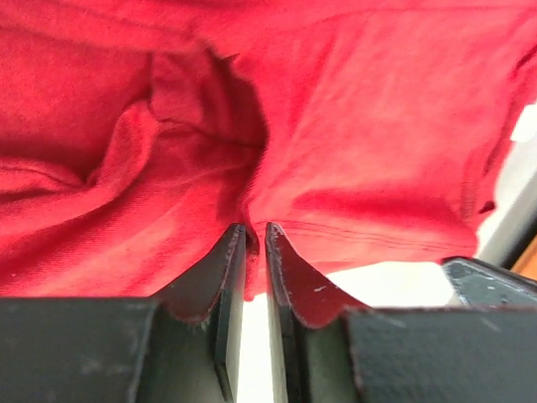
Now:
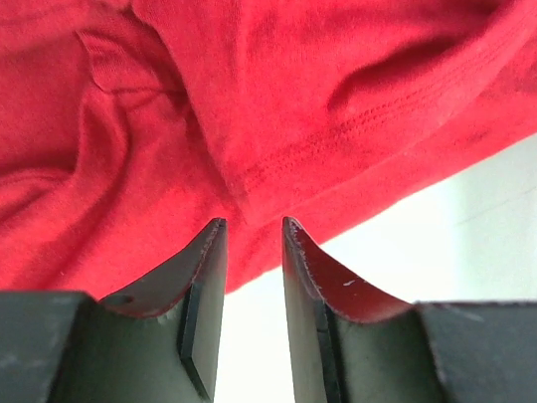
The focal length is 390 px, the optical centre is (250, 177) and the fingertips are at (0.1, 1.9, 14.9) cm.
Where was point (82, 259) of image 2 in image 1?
[44, 266]
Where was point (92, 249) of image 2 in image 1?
[60, 259]
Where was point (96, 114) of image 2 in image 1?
[131, 132]
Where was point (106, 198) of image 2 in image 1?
[98, 213]
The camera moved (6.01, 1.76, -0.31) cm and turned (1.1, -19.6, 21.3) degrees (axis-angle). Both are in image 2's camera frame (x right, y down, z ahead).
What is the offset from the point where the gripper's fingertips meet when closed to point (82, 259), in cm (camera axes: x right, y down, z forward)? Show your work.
Same point in image 1: (44, 266)
Lens distortion: small
With the camera's turn undone = (44, 266) rotated by (-1.1, 19.6, -21.3) degrees = (232, 305)
Parallax in x = 232 − 82 = 150 px
Pixels from centre = 232 − 250 = -18 px
Depth = (focal length × move right − pixels from centre × move ahead) ÷ parallax = (390 × 6.01 − (-18) × (-0.31)) ÷ 150 = (2343.9 − 5.58) ÷ 150 = 2338.32 ÷ 150 = 15.6 cm
Right of the camera = (x − centre x) × depth ÷ focal length = (82 − 250) × 15.6 ÷ 390 = -6.7 cm
Down from the camera = (y − centre y) × depth ÷ focal length = (259 − 177) × 15.6 ÷ 390 = 3.3 cm
Offset = (right, down, depth) − fingertips = (-6.7, 3.3, 15.6) − (0.1, 1.9, 14.9) = (-6.8, 1.4, 0.7) cm
Would closing now pinch that exact spot? no
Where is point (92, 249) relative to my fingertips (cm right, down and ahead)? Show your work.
Same point in image 1: (60, 259)
Lens distortion: small
With the camera's turn undone = (60, 259) rotated by (-1.1, 19.6, -21.3) degrees = (242, 295)
Parallax in x = 242 − 92 = 150 px
Pixels from centre = 242 − 250 = -8 px
Depth = (focal length × move right − pixels from centre × move ahead) ÷ parallax = (390 × 6.01 − (-8) × (-0.31)) ÷ 150 = (2343.9 − 2.48) ÷ 150 = 2341.42 ÷ 150 = 15.6 cm
Right of the camera = (x − centre x) × depth ÷ focal length = (92 − 250) × 15.6 ÷ 390 = -6.3 cm
Down from the camera = (y − centre y) × depth ÷ focal length = (249 − 177) × 15.6 ÷ 390 = 2.9 cm
Offset = (right, down, depth) − fingertips = (-6.3, 2.9, 15.6) − (0.1, 1.9, 14.9) = (-6.4, 1.0, 0.7) cm
Would closing now pinch that exact spot? no
